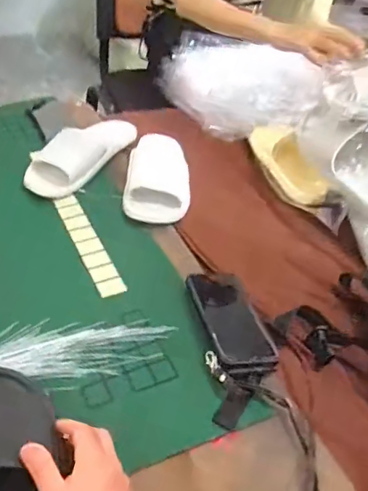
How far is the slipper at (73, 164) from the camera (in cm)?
91.6
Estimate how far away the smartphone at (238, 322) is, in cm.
63.3
